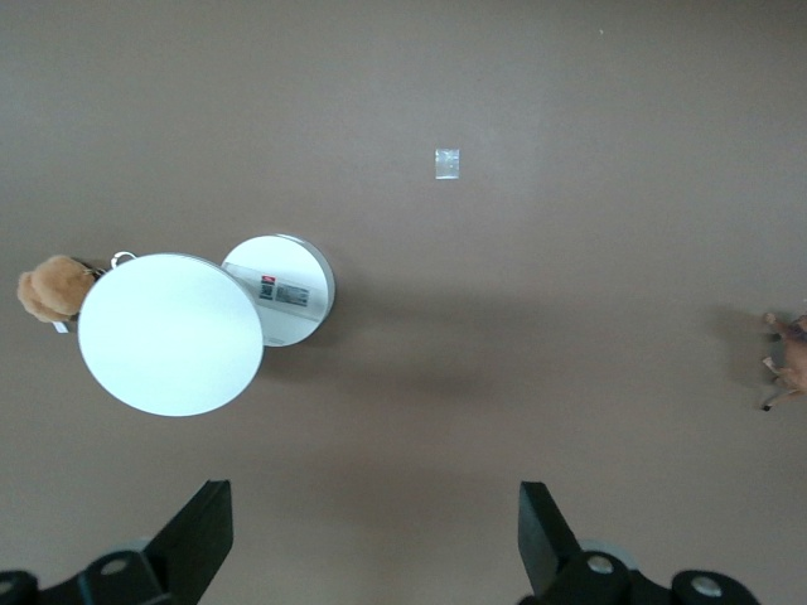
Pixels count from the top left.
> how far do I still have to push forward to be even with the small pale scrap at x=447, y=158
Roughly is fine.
Roughly 36 cm ahead of the tips.
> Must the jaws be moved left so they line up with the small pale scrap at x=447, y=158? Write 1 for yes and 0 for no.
0
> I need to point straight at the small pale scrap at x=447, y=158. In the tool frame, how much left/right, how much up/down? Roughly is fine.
Move the gripper 5 cm to the right and 19 cm up.
